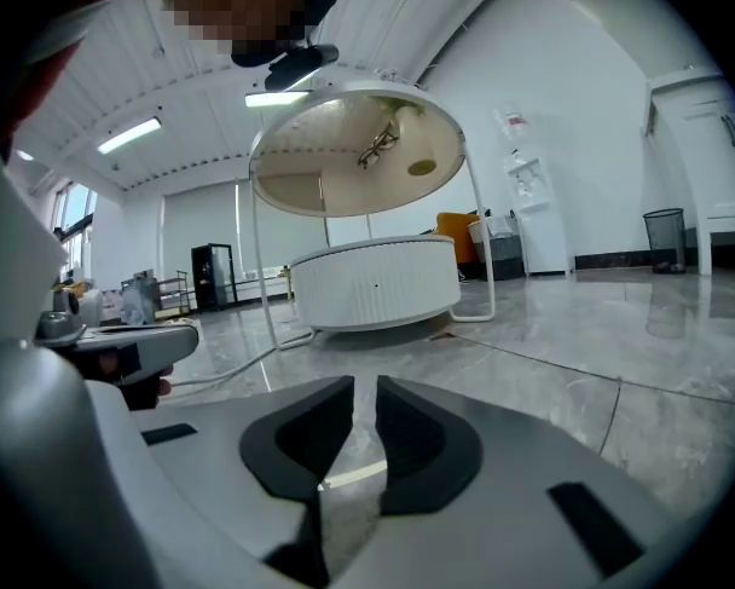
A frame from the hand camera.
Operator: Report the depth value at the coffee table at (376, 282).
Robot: 12.3 in.
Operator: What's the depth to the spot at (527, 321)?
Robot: 12.4 in.
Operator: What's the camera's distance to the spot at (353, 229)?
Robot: 140.9 in.
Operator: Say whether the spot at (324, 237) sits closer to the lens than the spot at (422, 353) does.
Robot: No.
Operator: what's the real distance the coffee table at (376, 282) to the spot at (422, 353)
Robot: 5.6 in.
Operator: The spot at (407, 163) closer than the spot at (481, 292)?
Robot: Yes.
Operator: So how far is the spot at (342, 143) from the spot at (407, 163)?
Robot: 8.4 in.
